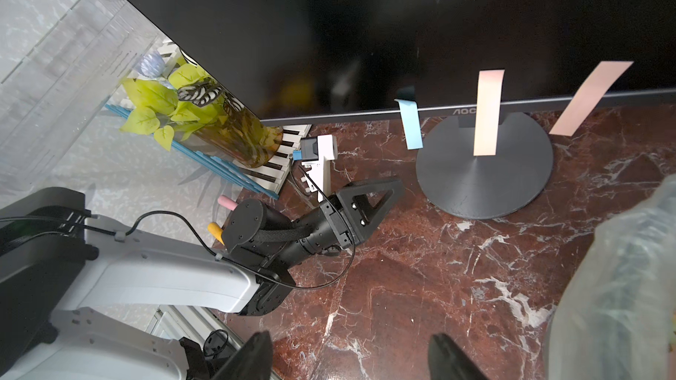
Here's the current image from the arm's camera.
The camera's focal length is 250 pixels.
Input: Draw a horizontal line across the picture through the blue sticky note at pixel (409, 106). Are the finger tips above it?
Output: No.
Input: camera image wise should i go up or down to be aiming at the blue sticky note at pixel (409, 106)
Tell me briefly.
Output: Up, in the image.
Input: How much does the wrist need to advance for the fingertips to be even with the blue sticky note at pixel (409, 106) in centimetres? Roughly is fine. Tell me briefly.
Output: Still 24 centimeters.
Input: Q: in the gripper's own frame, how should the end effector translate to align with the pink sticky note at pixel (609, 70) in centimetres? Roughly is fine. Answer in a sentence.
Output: Shift 20 centimeters to the right and 9 centimeters up.
